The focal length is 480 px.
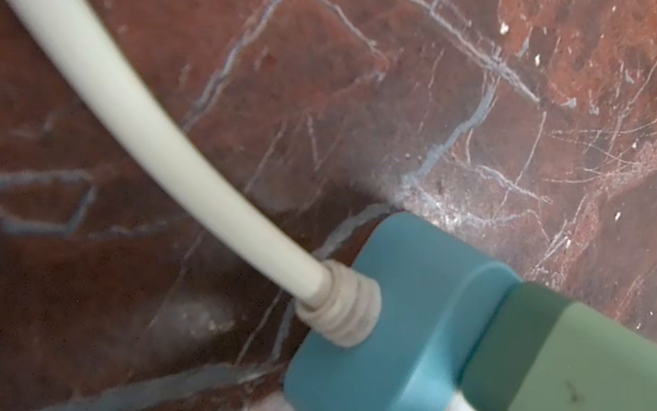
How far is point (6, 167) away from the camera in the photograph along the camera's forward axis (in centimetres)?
8.0

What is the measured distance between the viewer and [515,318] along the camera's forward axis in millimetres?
82

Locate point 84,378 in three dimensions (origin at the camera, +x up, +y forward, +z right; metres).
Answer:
(-0.027, 0.091, -0.038)

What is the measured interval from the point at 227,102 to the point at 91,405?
0.053m

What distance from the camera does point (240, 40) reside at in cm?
8.8

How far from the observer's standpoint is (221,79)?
0.290 feet

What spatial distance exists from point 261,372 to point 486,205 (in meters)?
0.068

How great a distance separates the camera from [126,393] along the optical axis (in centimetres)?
9.5

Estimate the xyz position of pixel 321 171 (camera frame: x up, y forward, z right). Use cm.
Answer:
(0.6, 10.1, 0.0)

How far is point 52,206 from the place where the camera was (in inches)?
3.28

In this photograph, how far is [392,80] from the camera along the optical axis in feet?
0.338

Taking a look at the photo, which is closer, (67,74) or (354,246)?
(67,74)

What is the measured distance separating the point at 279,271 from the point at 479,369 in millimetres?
40

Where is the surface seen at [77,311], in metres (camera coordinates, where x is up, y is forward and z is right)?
(-0.016, 0.088, -0.037)

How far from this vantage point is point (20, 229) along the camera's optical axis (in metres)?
0.082

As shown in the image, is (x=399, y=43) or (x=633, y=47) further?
(x=633, y=47)

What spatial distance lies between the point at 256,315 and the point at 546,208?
90 millimetres

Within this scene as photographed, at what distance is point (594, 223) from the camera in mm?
153

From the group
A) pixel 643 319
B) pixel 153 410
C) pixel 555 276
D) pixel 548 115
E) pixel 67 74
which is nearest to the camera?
pixel 67 74

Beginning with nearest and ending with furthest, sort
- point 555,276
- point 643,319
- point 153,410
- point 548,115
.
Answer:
1. point 153,410
2. point 548,115
3. point 555,276
4. point 643,319

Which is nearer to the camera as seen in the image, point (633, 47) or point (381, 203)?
point (381, 203)

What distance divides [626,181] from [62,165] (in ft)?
0.539
